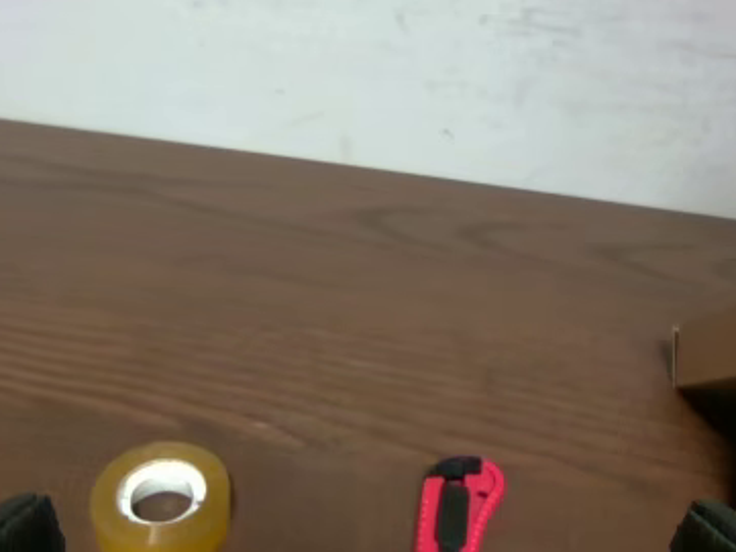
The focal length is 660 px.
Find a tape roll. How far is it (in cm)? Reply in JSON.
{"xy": [168, 544], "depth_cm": 26.0}
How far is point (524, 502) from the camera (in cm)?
31.2
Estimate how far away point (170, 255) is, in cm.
46.3
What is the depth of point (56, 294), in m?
0.412
